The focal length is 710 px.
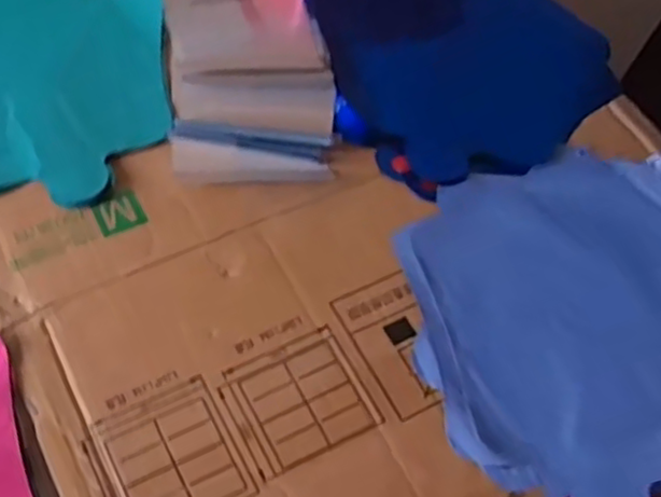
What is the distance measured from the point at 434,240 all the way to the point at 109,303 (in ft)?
0.743

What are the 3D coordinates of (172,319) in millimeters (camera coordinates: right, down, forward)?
(-103, 47, 448)

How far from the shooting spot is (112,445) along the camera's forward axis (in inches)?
15.84

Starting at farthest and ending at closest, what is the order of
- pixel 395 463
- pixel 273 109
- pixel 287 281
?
pixel 273 109 > pixel 287 281 > pixel 395 463

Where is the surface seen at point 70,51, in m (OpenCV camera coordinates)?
(-0.210, -0.157, 0.564)

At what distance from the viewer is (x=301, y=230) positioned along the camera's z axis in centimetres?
50.0

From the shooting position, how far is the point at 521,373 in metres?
0.474

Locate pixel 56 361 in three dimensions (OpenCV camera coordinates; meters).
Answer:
(-0.172, 0.071, 0.421)

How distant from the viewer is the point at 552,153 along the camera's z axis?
57.0 cm

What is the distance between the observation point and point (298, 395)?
440 millimetres

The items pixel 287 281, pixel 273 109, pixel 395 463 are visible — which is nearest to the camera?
pixel 395 463

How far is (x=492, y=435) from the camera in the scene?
44.6cm

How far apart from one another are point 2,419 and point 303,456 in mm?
182

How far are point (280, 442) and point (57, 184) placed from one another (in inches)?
9.54

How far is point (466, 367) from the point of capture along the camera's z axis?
0.466m

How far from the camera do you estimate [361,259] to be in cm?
49.9

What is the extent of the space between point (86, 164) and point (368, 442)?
0.913ft

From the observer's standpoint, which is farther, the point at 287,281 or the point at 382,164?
the point at 382,164

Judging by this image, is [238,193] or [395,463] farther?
[238,193]

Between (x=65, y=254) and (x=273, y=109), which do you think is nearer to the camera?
(x=65, y=254)

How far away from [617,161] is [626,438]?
0.219m

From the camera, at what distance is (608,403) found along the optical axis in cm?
48.0

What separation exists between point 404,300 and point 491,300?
0.197ft
